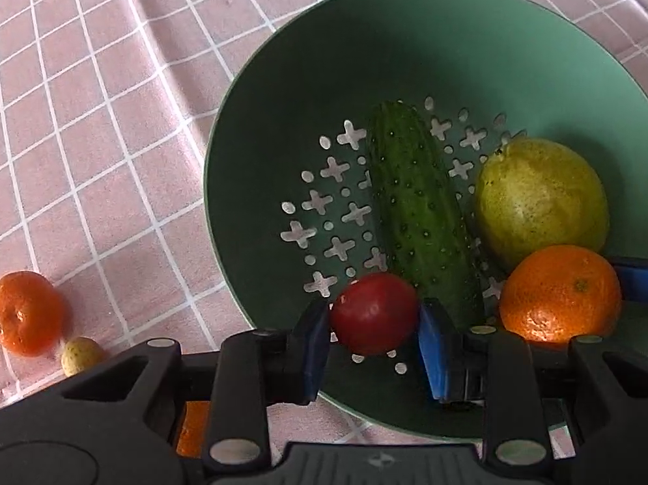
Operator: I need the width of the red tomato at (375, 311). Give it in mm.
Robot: 28 mm
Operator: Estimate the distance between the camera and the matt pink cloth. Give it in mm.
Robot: Its depth is about 248 mm.
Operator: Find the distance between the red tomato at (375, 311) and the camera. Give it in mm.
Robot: I'd estimate 144 mm.
